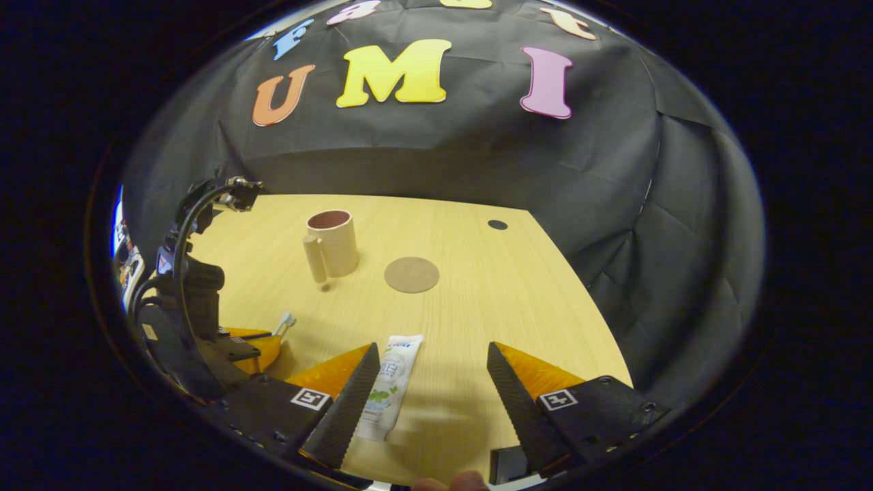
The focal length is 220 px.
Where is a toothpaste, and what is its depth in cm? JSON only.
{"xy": [380, 413], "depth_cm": 15.5}
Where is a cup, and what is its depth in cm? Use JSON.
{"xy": [329, 243], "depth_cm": 29.9}
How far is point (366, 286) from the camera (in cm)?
33.1
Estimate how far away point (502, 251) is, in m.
0.461
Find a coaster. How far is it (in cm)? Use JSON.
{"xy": [410, 273], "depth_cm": 36.6}
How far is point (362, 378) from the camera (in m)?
0.102
